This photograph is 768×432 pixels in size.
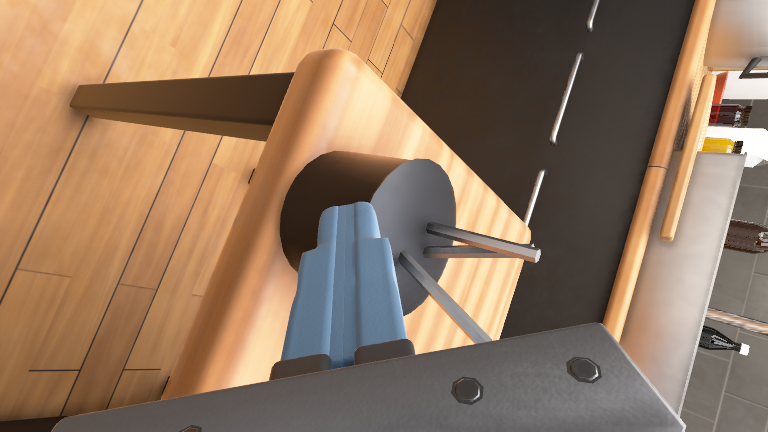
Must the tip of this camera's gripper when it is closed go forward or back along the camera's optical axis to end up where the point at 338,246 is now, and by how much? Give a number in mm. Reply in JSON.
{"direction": "back", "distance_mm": 33}

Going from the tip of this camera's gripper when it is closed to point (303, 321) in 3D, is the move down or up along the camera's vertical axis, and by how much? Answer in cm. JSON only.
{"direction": "down", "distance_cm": 1.7}

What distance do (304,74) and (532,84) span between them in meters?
1.087

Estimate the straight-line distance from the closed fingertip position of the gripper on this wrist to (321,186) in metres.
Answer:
0.090

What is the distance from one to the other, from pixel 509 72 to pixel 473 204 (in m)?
0.963

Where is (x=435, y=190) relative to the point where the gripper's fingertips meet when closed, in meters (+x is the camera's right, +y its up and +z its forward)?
(0.045, 0.024, 0.093)

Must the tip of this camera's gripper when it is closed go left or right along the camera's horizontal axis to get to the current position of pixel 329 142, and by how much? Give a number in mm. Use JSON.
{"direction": "left", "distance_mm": 26}

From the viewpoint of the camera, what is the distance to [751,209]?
1.451 metres

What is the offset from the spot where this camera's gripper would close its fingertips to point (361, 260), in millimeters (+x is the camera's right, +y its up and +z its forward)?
(6, -5, -43)

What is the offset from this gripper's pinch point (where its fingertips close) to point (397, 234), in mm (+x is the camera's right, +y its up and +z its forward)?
(20, -3, 71)

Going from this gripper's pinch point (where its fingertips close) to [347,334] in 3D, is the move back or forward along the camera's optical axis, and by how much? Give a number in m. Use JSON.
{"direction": "back", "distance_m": 0.067}

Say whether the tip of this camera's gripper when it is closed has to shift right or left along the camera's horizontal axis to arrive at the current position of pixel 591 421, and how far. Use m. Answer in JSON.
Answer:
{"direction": "right", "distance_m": 0.040}

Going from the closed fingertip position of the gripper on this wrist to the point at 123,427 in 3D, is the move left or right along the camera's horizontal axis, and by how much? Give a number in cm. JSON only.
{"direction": "left", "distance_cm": 3.0}

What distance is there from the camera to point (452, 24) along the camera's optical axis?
1456 mm

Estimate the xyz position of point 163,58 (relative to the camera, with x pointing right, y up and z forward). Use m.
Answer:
(-0.497, 0.355, 0.865)

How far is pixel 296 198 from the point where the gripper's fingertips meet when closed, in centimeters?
10.1

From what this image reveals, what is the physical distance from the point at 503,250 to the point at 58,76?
0.915 metres

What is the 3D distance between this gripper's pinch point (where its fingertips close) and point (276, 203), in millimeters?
122

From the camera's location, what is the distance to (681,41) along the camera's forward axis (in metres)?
0.982

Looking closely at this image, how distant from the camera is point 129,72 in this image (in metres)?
0.822
